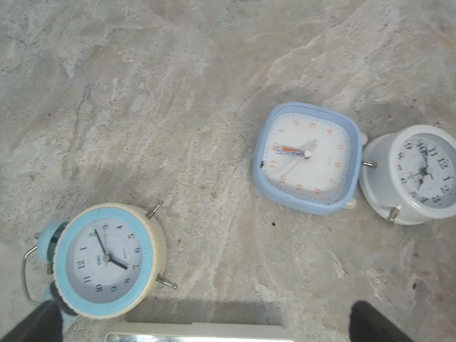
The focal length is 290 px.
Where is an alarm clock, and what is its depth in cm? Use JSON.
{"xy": [309, 147], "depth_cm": 27.5}
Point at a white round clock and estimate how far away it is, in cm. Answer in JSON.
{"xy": [416, 175], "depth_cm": 26.8}
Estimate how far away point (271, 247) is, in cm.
28.4
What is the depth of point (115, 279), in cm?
23.0
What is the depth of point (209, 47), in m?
0.335
